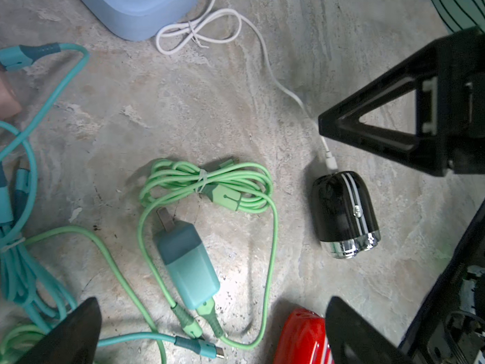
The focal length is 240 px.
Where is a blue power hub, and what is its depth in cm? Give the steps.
Position in the image: (183, 252)
Edge pixels: (168, 273), (207, 254)
Apparent size = sqrt((207 - 168)**2 + (273 - 254)**2) = 43 px
Actual size ~ 2.6 cm
Depth = focal length * actual size / apparent size = 240 * 2.6 / 43 = 14.5 cm
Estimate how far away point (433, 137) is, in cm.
12.6
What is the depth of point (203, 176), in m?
0.18
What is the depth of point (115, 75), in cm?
18.7
